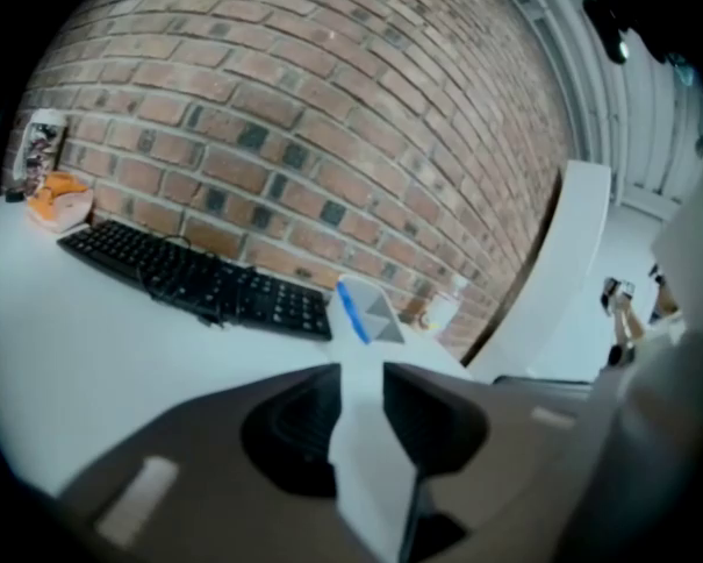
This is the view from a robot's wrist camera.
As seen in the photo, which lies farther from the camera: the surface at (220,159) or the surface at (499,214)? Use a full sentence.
Depth comparison of the surface at (220,159) and the surface at (499,214): the farther is the surface at (499,214).
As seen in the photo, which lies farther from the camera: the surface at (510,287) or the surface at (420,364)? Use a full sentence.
Depth comparison of the surface at (510,287) and the surface at (420,364): the farther is the surface at (510,287).
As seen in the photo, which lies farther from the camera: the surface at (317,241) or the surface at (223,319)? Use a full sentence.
Depth comparison of the surface at (317,241) and the surface at (223,319): the farther is the surface at (317,241).
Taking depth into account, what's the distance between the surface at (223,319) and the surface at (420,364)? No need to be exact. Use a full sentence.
The Euclidean distance from the surface at (223,319) to the surface at (420,364) measures 32 cm.
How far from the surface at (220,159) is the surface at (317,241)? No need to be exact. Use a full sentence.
As the crow flies, the surface at (317,241) to the surface at (220,159) is 22 cm.
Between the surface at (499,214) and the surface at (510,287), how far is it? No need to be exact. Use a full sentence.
A string stretched from the surface at (510,287) to the surface at (499,214) would measure 50 cm.
